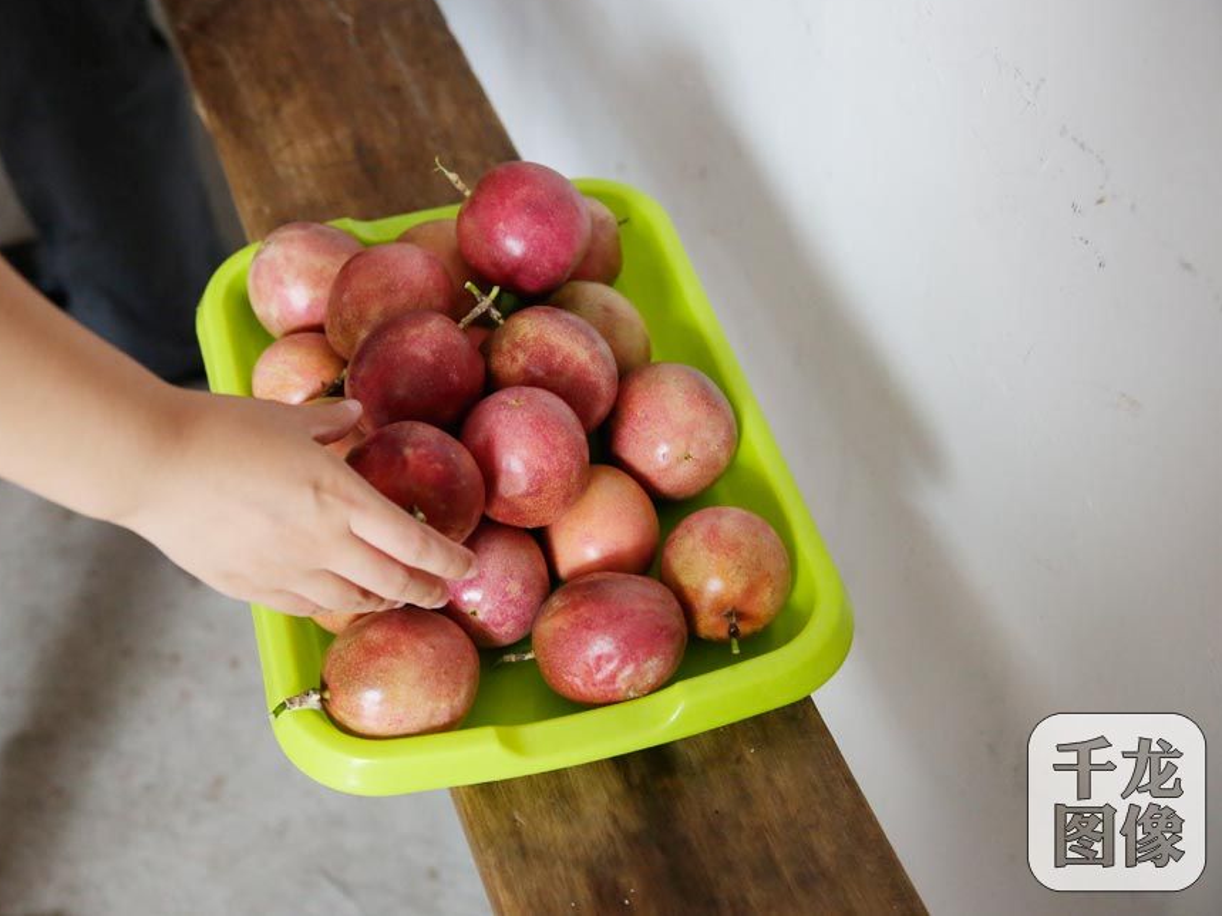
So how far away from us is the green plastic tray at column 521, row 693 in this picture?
Looks like 29.1 in.
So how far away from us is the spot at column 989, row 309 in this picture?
Looks like 29.1 in.
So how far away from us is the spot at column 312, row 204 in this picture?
Looks like 38.3 in.
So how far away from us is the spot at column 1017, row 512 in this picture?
Looks like 29.6 in.
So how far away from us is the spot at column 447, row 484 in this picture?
Looks like 27.3 in.
